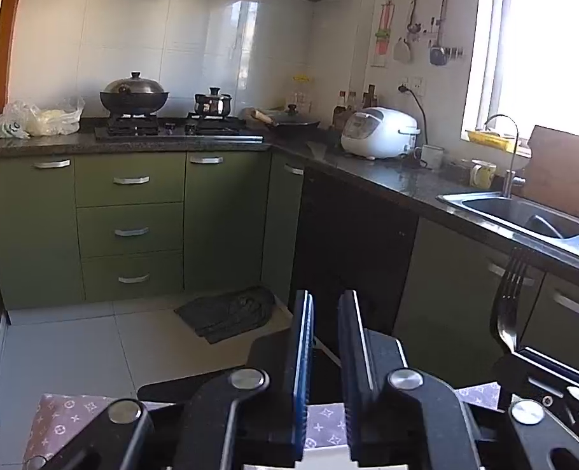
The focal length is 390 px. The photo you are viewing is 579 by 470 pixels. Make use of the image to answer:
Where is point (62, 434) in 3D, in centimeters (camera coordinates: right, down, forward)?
(-23.7, 20.7, 31.5)

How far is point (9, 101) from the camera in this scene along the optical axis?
1.49 metres

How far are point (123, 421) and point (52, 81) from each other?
205.8 cm

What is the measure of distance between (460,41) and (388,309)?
1161 mm

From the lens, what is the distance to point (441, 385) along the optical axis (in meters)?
0.07

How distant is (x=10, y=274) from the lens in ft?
4.42

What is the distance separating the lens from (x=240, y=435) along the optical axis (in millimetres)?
70

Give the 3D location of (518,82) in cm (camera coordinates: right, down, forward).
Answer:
(93.0, -61.8, 131.5)

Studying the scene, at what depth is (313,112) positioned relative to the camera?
213.0cm

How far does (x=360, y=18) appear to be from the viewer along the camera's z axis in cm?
184.3

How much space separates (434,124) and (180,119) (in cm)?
123.4

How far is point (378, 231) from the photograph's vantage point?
1191mm

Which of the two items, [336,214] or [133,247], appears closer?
[336,214]

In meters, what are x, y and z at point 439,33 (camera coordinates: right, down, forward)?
(0.658, -0.898, 1.487)

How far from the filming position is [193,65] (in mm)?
1929

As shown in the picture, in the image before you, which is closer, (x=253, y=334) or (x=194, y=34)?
(x=253, y=334)

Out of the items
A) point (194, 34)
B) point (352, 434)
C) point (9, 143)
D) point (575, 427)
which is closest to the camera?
point (352, 434)

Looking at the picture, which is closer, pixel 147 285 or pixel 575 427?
pixel 575 427

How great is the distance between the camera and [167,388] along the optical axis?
131.1cm

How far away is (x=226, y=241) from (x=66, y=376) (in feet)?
3.11

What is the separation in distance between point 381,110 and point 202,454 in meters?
1.63

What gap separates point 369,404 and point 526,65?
167.5 centimetres

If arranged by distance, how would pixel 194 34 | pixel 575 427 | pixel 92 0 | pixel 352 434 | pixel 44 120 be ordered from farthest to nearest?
pixel 194 34, pixel 92 0, pixel 44 120, pixel 575 427, pixel 352 434
